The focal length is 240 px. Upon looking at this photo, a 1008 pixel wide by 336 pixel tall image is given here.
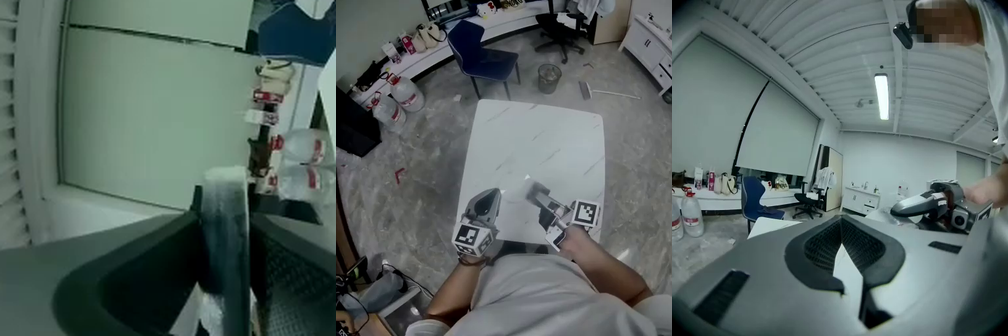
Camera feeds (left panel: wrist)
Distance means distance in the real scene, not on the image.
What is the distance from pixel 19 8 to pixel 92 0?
2.413 feet

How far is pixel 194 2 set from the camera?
6.167 feet

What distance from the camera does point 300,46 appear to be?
104.0 cm

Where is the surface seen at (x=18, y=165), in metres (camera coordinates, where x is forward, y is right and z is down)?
(2.731, -1.719, 0.044)

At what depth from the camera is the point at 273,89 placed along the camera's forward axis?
6.197 feet

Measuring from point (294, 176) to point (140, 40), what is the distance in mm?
1888

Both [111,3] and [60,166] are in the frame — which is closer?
[111,3]

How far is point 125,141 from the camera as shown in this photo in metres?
2.667

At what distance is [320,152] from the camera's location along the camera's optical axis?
1600mm

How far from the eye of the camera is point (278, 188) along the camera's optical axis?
1745mm

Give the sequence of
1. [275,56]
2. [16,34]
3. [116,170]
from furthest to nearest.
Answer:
[116,170] → [16,34] → [275,56]

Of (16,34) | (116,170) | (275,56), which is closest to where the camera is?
(275,56)

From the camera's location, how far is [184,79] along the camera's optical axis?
2.246 m

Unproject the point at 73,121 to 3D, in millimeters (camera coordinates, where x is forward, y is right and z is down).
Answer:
(2699, -1070, -483)

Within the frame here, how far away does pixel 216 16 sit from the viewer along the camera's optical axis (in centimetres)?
189.9

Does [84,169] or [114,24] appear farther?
[84,169]

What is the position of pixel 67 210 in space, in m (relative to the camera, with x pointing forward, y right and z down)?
(3.014, -1.212, 0.530)

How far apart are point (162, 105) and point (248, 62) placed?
0.965 metres

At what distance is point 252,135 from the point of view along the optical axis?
7.688 ft

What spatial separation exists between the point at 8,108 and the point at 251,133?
8.279 ft

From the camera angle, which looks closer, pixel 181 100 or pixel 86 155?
pixel 181 100

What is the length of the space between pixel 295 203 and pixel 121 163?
188.0 centimetres

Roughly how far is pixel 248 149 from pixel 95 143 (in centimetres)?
167.2
